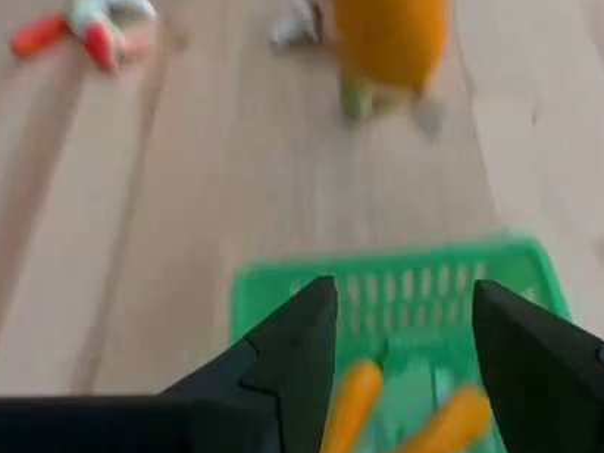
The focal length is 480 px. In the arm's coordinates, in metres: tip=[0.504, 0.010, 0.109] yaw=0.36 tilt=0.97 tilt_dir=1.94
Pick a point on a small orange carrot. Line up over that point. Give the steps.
Small orange carrot: pixel (456, 427)
Going straight down, the gripper lands at: (393, 409)
Offset right in the picture ≈ 0.023 m
Offset up in the picture ≈ -0.009 m
Picture right, in the arm's axes = (cos(yaw), sin(yaw)) = (cos(0.36), sin(0.36)) = (0.936, 0.352)
Picture up, in the arm's axes = (-sin(yaw), cos(yaw)) = (-0.352, 0.936)
Move = offset right × picture right + offset up × picture up = 0.023 × (0.936, 0.352) + (-0.009) × (-0.352, 0.936) = (0.025, 0.000) m
New position = tip + move = (0.504, 0.010) + (0.025, 0.000) = (0.529, 0.010) m
Length of the move = √(0.025² + 0.000²) = 0.025 m
Lined up to begin with (within 0.02 m)? 0.025 ≥ 0.02, so no
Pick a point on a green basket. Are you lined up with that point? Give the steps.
Green basket: pixel (404, 289)
Going straight down, the gripper lands at: (393, 409)
Offset right in the picture ≈ 0.004 m
Offset up in the picture ≈ 0.035 m
Picture right, in the arm's axes = (cos(yaw), sin(yaw)) = (cos(0.36), sin(0.36)) = (0.936, 0.352)
Picture up, in the arm's axes = (-sin(yaw), cos(yaw)) = (-0.352, 0.936)
Move = offset right × picture right + offset up × picture up = 0.004 × (0.936, 0.352) + 0.035 × (-0.352, 0.936) = (-0.009, 0.034) m
New position = tip + move = (0.504, 0.010) + (-0.009, 0.034) = (0.495, 0.044) m
Length of the move = √((-0.009)² + 0.034²) = 0.035 m
Lined up (within 0.02 m)? 0.035 ≥ 0.02, so no
